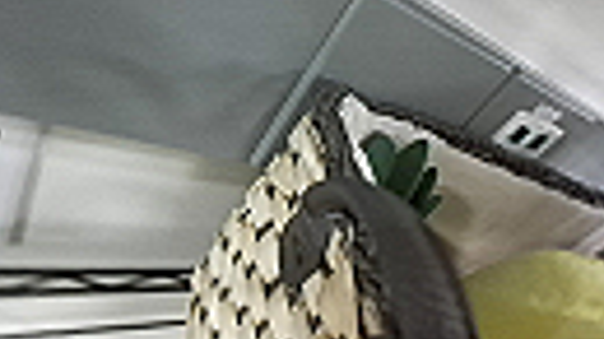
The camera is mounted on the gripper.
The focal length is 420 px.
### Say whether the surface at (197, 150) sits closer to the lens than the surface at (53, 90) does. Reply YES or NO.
NO

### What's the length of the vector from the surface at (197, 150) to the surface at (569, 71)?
Straight line: 32.7 centimeters.

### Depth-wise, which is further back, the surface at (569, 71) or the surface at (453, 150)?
Looks like the surface at (569, 71).

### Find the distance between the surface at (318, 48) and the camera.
Roughly 21.2 centimeters from the viewpoint.

